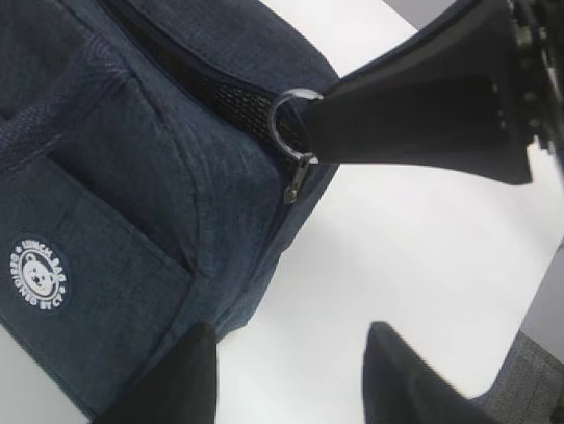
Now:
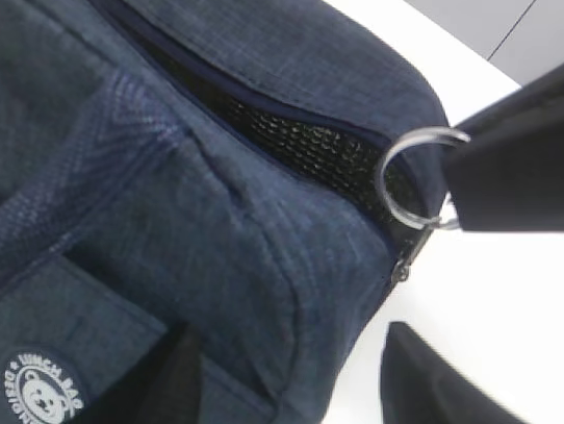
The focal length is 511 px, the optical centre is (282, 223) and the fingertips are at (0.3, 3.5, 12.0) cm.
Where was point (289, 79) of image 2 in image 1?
[230, 57]
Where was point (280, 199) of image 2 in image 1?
[191, 123]
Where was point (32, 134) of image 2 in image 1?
[42, 79]
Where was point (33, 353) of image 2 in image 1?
[33, 239]
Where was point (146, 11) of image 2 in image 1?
[133, 1]
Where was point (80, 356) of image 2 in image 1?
[66, 242]
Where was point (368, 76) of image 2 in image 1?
[286, 59]
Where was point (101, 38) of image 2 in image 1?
[88, 15]
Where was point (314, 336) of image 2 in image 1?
[207, 212]
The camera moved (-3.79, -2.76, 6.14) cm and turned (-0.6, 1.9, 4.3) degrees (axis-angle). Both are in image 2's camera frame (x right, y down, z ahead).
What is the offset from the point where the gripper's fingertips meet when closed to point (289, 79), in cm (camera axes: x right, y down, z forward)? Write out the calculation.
In image 1: (230, 57)
Lens distortion: small
With the camera's turn undone = (230, 57) rotated by (0.6, -1.9, -4.3) degrees = (200, 55)
Disparity in x = 200 - 289 = -89 px
Pixels from centre = 200 - 282 = -82 px
Depth = (focal length × move right - pixels from centre × move ahead) / disparity = (511 × (-3.79) - (-82) × 6.14) / (-89) = (-1936.69 - (-503.48)) / (-89) = -1433.21 / (-89) = 16.1 cm
Right of the camera = (x - centre x) × depth / focal length = (289 - 282) × 16.1 / 511 = 0.2 cm
Down from the camera = (y - centre y) × depth / focal length = (79 - 223) × 16.1 / 511 = -4.5 cm
Offset = (right, down, depth) - fingertips = (0.2, -4.5, 16.1) - (0.3, 3.5, 12.0) = (-0.1, -8.0, 4.1) cm
Between the fingers? no
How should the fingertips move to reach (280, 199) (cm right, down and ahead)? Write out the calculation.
In image 1: (191, 123)
Lens distortion: small
With the camera's turn undone = (191, 123) rotated by (0.6, -1.9, -4.3) degrees = (166, 125)
Disparity in x = 166 - 280 = -114 px
Pixels from centre = 166 - 282 = -116 px
Depth = (focal length × move right - pixels from centre × move ahead) / disparity = (511 × (-3.79) - (-116) × 6.14) / (-114) = (-1936.69 - (-712.24)) / (-114) = -1224.45 / (-114) = 10.7 cm
Right of the camera = (x - centre x) × depth / focal length = (280 - 282) × 10.7 / 511 = 0.0 cm
Down from the camera = (y - centre y) × depth / focal length = (199 - 223) × 10.7 / 511 = -0.5 cm
Offset = (right, down, depth) - fingertips = (0.0, -0.5, 10.7) - (0.3, 3.5, 12.0) = (-0.3, -4.0, -1.3) cm
Between the fingers? no
